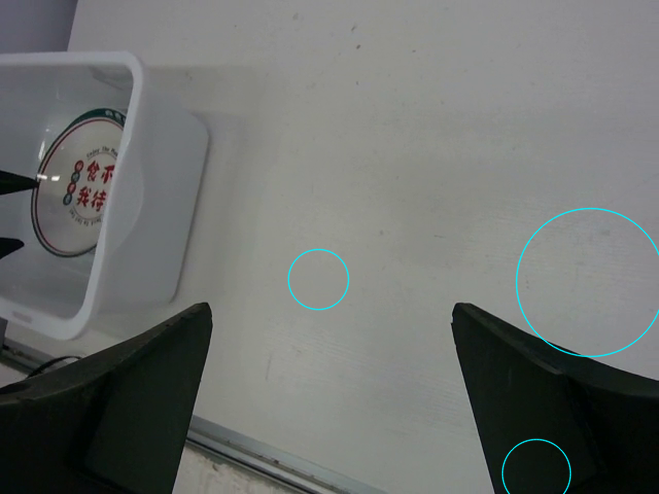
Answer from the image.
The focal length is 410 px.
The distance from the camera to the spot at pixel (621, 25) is 37.8 cm.
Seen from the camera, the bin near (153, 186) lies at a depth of 46.0 cm.
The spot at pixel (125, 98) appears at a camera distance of 53.2 cm.
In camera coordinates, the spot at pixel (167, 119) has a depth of 46.2 cm.
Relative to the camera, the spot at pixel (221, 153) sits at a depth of 54.5 cm.
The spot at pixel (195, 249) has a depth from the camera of 54.3 cm.
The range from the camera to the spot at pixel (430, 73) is 44.5 cm.
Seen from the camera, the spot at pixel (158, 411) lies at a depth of 10.4 cm.
